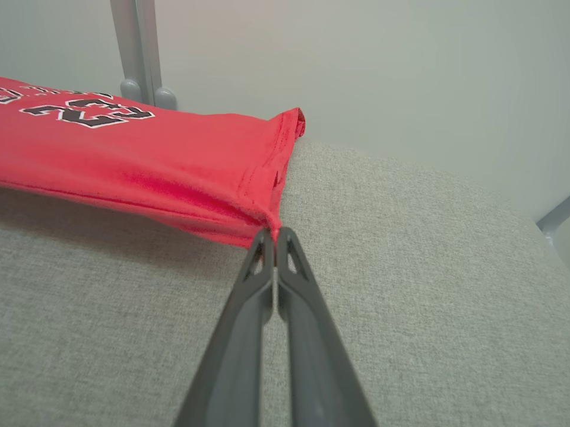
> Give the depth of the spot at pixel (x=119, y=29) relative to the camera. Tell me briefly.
Maybe 47.7 cm.
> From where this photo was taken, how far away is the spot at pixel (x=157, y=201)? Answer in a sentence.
The depth is 14.3 cm.
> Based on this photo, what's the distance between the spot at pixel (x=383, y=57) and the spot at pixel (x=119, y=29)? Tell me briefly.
Close to 45.5 cm.
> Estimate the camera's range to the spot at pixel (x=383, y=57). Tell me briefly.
49.4 cm or so.
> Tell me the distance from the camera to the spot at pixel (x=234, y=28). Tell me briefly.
Roughly 46.8 cm.
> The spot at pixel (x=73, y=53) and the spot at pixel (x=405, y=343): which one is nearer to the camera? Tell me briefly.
The spot at pixel (x=405, y=343).
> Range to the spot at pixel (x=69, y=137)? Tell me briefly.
About 17.3 cm from the camera.
